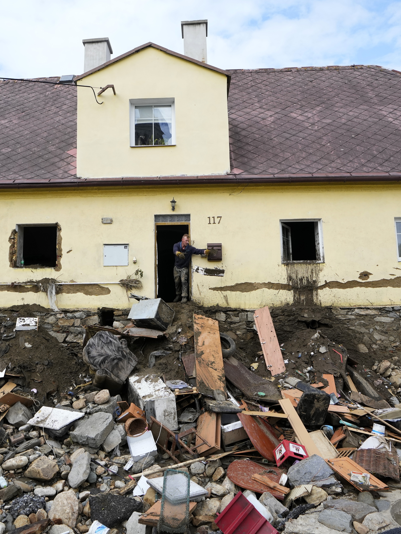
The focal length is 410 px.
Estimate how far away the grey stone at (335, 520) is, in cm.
387.9
